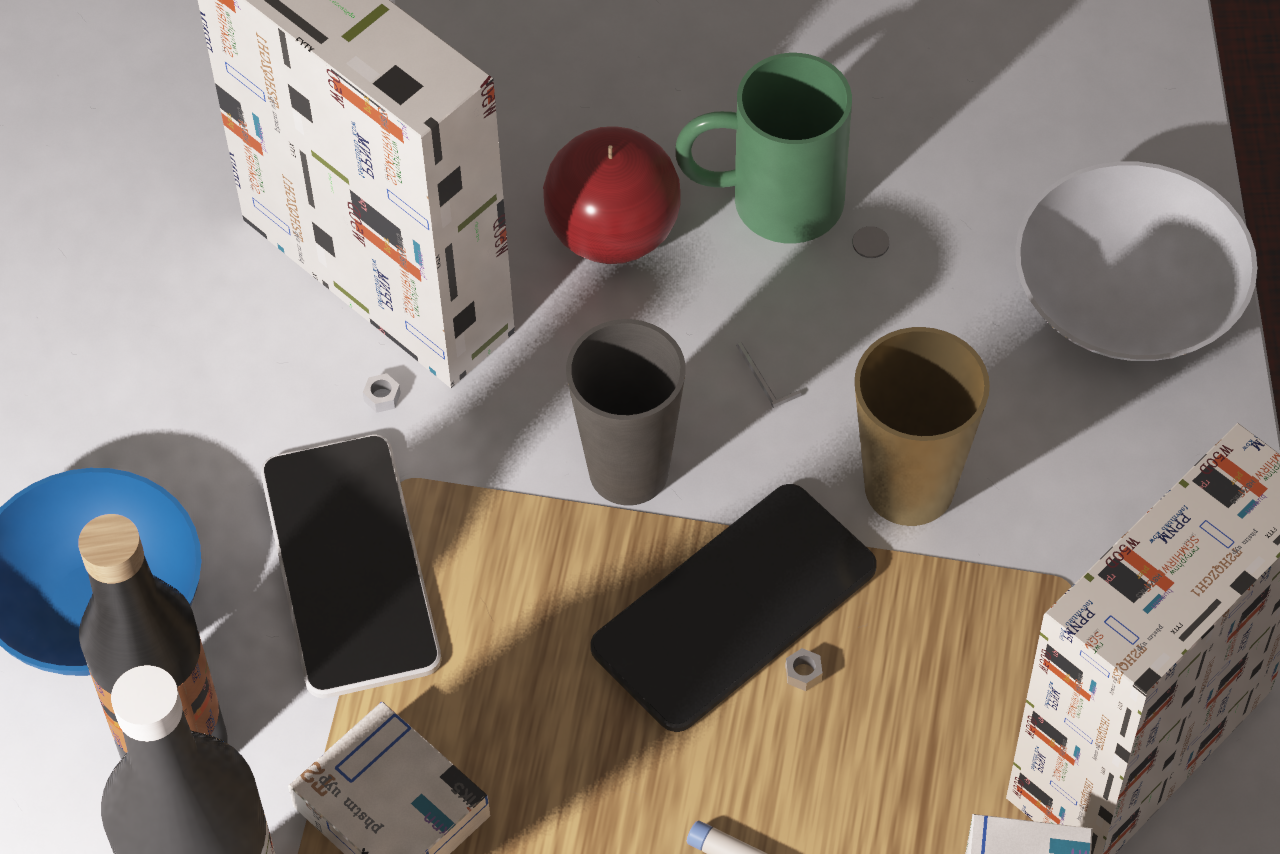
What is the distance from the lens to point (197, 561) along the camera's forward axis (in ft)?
5.744

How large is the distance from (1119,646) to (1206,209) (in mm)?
452

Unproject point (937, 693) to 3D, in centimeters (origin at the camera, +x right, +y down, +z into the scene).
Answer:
(16.6, 14.9, 174.9)

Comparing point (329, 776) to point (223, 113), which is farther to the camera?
point (223, 113)

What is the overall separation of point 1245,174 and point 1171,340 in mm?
1241

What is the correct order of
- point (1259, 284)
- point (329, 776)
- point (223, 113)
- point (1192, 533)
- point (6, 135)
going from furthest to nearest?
1. point (1259, 284)
2. point (6, 135)
3. point (223, 113)
4. point (329, 776)
5. point (1192, 533)

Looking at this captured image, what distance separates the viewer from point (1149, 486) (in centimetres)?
182.0

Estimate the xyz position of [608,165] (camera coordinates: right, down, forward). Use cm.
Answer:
(-1.9, -15.5, 185.1)

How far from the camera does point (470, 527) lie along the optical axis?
1.809 meters

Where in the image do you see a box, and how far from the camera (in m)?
(388, 792), 1.690 m

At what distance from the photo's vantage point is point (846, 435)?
184.0 centimetres

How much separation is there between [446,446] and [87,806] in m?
0.299

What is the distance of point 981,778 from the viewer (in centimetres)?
172.2

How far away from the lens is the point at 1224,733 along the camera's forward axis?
5.641 ft

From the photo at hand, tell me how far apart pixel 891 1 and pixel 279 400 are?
0.481 metres

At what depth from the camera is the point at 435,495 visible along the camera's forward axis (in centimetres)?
182.1

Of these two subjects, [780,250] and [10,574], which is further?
[780,250]

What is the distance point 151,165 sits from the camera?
1950 millimetres
